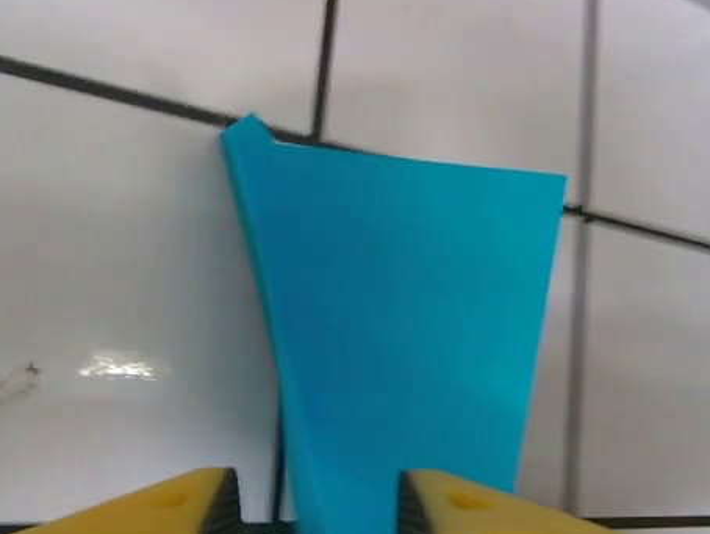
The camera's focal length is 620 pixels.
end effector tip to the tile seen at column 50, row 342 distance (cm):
8
